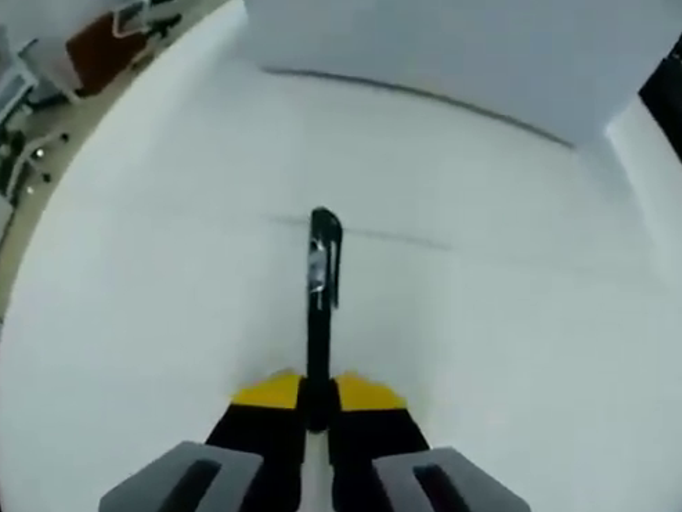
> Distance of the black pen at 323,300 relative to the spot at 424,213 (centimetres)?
7.9 cm.
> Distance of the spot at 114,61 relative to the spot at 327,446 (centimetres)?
245.1 cm.
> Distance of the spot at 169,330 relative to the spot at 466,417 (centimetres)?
15.5 cm.
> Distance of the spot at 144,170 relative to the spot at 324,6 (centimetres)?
17.1 cm.
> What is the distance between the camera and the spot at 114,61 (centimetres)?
126.2 cm.
